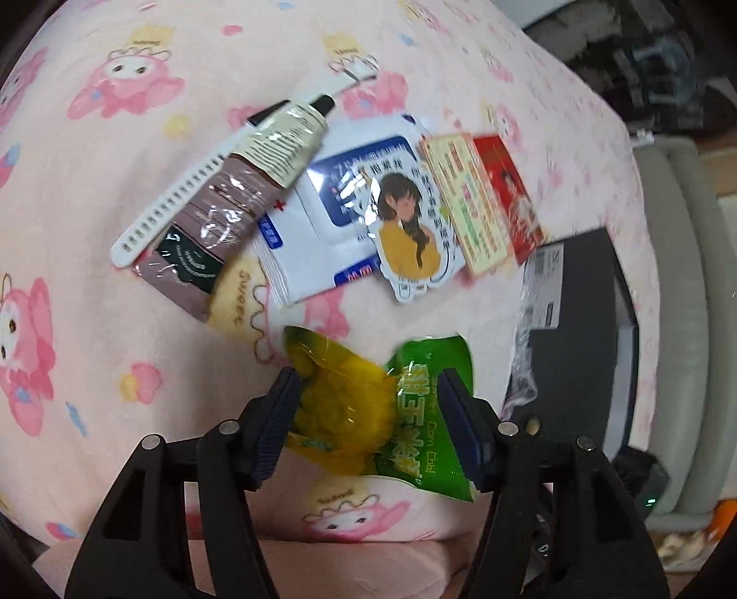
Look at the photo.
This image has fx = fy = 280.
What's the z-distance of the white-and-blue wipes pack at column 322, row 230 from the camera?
16.4 cm
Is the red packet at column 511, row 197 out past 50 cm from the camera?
no
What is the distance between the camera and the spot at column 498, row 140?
27.0 cm
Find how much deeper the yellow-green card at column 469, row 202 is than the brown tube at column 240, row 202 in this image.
7.1 cm
